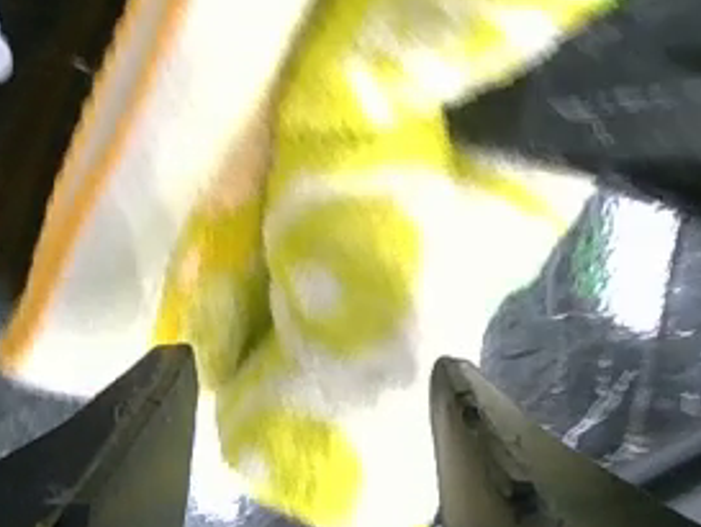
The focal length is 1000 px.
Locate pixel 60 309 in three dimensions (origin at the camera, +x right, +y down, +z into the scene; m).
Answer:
(-0.045, 0.007, 0.154)

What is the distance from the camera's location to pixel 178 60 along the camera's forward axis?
138 mm

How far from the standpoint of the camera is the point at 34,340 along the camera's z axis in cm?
15.5

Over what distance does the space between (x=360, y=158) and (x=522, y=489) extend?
0.06 metres

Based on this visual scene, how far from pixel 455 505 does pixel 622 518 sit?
0.05 metres

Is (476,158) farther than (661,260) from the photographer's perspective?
No

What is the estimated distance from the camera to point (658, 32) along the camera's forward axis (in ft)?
0.42

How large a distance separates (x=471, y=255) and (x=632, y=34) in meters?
0.04

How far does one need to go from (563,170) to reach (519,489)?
70 millimetres

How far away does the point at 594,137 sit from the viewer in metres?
0.14

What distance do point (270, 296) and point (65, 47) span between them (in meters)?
0.05

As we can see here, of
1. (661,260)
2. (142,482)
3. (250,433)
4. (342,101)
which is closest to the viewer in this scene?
(142,482)

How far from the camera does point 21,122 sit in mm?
148

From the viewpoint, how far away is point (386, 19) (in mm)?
133

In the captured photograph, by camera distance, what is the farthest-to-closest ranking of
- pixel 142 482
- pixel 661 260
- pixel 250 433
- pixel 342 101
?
pixel 661 260
pixel 250 433
pixel 342 101
pixel 142 482

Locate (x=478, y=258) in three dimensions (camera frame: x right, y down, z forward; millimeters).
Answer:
(20, -1, 158)

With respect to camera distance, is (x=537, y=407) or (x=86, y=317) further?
(x=537, y=407)

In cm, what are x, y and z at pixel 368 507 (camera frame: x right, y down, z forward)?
(0.3, 3.9, 16.0)

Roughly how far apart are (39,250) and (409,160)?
5.8 centimetres

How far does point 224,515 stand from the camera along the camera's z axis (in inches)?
8.98

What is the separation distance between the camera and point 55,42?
144mm

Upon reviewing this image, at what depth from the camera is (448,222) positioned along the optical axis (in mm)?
152

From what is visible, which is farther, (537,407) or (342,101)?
(537,407)
